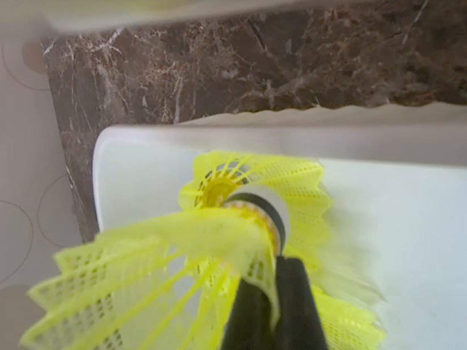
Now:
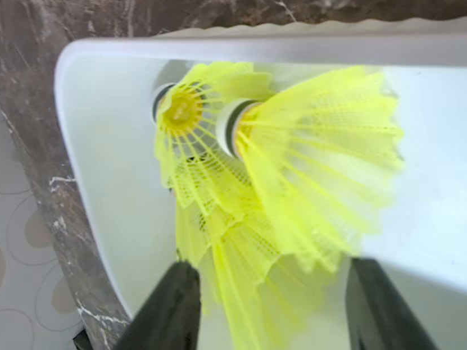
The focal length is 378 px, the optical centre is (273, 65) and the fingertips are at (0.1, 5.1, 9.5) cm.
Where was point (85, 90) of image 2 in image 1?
[123, 172]
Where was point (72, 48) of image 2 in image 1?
[107, 133]
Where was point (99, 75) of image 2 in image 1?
[136, 158]
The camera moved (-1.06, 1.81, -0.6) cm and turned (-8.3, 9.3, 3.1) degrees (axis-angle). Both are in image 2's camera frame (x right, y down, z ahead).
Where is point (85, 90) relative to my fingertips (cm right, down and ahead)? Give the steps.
In image 1: (123, 172)
Lens distortion: small, but non-square pixels can throw off triangulation
Depth ≈ 18.8 cm
Right of the camera = (x - centre x) × depth / focal length = (85 - 273) × 18.8 / 378 = -9.4 cm
Down from the camera = (y - centre y) × depth / focal length = (90 - 65) × 18.8 / 378 = 1.2 cm
Offset = (right, down, depth) - fingertips = (-9.4, 1.2, 18.8) - (0.1, 5.1, 9.5) = (-9.5, -3.9, 9.3) cm
Between the fingers? no
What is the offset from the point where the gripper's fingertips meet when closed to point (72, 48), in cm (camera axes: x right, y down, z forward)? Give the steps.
In image 1: (107, 133)
Lens distortion: small, but non-square pixels can throw off triangulation
Depth ≈ 15.8 cm
Right of the camera = (x - centre x) × depth / focal length = (72 - 273) × 15.8 / 378 = -8.4 cm
Down from the camera = (y - centre y) × depth / focal length = (48 - 65) × 15.8 / 378 = -0.7 cm
Offset = (right, down, depth) - fingertips = (-8.4, -0.7, 15.8) - (0.1, 5.1, 9.5) = (-8.5, -5.8, 6.3) cm
Between the fingers? no
